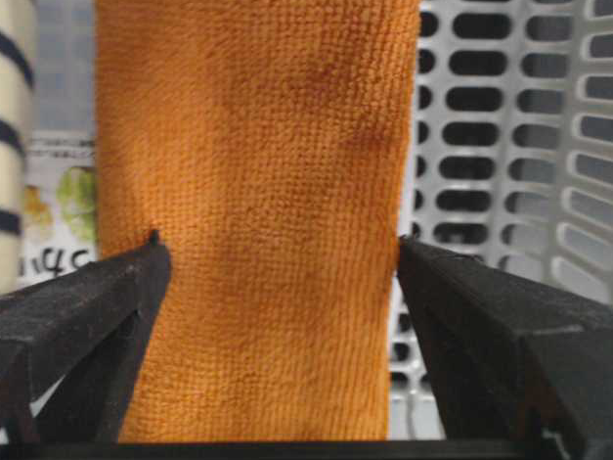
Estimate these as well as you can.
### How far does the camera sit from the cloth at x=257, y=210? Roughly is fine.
about 17 centimetres

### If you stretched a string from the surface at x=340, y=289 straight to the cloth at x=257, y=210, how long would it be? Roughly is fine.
about 3 centimetres

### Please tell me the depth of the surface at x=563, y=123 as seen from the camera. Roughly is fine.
about 22 centimetres

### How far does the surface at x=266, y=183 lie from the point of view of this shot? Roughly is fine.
about 16 centimetres

